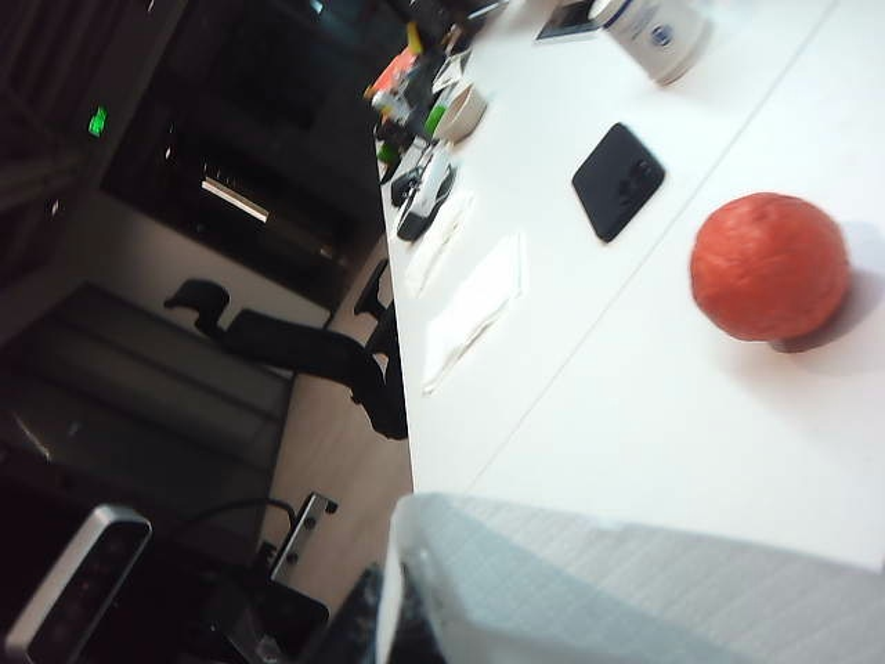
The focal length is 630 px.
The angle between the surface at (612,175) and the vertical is 90 degrees.
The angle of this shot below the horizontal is 18 degrees.
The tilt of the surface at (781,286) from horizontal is 70 degrees.
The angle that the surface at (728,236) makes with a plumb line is 78 degrees.
